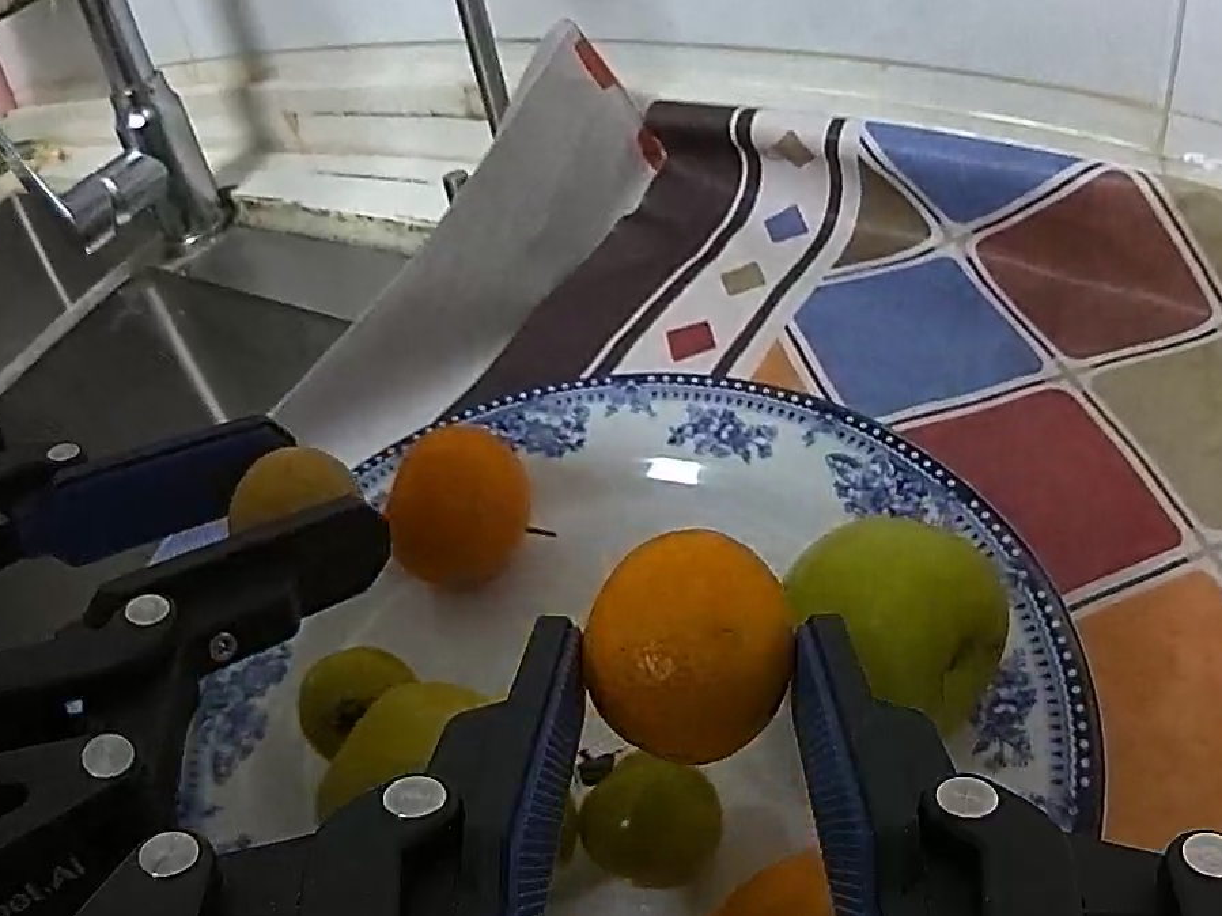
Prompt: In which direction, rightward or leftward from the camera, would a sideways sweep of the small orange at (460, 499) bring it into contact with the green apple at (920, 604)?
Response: rightward

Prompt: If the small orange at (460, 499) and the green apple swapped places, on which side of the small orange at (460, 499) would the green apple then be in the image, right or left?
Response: left

